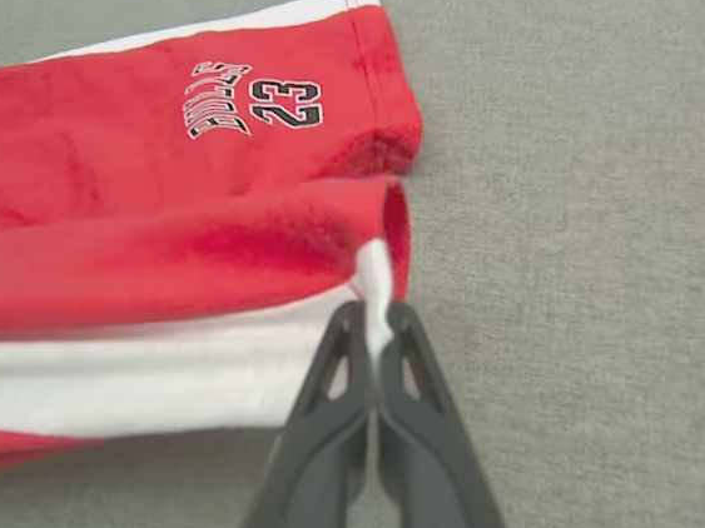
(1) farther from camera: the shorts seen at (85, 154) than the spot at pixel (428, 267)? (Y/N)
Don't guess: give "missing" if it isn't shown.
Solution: Y
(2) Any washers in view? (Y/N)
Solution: N
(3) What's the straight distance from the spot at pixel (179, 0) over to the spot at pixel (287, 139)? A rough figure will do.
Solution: 0.17 meters
